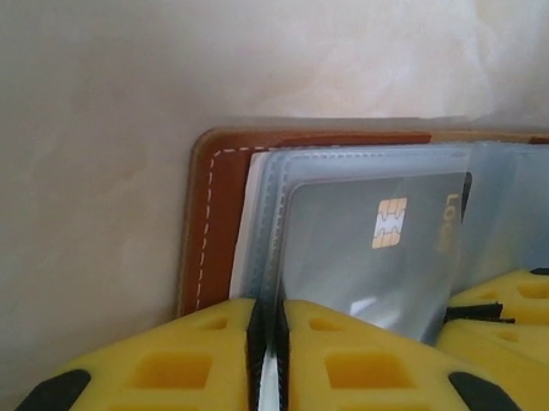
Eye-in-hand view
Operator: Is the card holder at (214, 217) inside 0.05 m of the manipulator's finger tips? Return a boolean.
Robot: True
